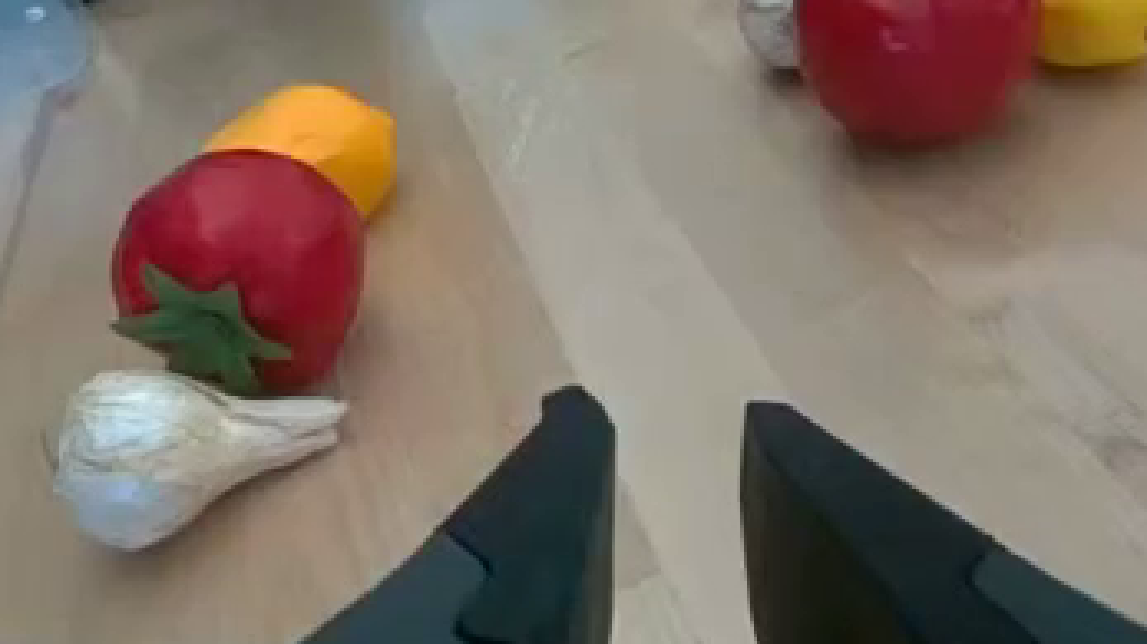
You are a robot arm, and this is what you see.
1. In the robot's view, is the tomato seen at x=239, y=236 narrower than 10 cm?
yes
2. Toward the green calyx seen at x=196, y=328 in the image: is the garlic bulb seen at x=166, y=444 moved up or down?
up
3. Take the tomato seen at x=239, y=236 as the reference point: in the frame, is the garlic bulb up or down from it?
down
